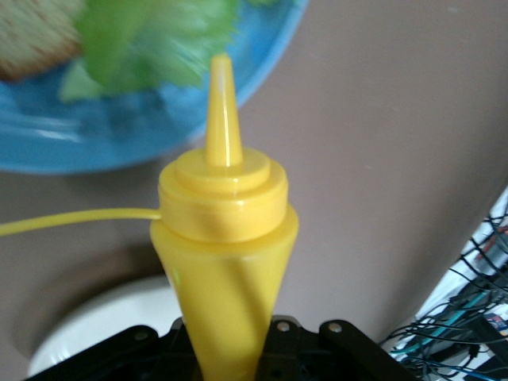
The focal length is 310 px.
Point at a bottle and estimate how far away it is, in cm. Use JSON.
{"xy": [225, 233], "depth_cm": 8.1}
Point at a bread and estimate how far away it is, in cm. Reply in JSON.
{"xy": [40, 40], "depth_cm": 10.8}
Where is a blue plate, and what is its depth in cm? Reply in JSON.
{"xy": [48, 136], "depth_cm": 13.6}
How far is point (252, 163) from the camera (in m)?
0.087
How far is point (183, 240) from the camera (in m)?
0.084
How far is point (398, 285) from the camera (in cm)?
46.4
